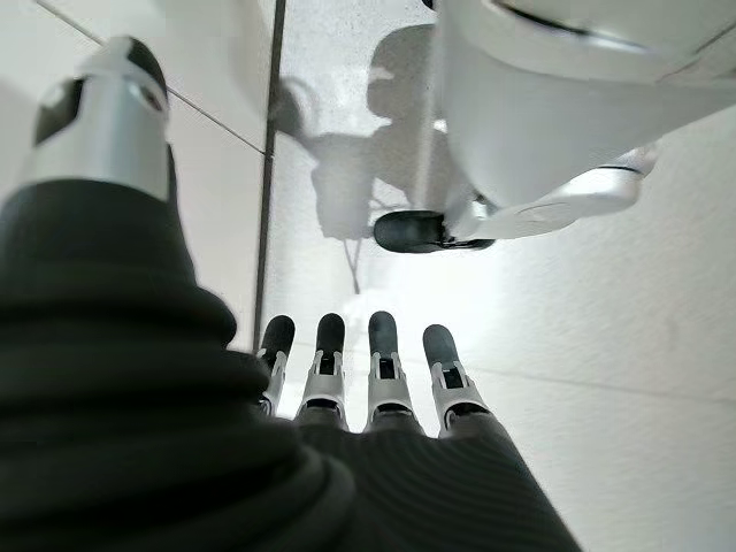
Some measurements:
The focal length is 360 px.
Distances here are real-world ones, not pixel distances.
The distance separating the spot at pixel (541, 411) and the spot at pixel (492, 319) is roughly 6.0 inches.
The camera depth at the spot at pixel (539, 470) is 21.9 inches.
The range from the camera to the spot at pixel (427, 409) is 22.5 inches.
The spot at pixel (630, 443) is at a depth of 21.3 inches.
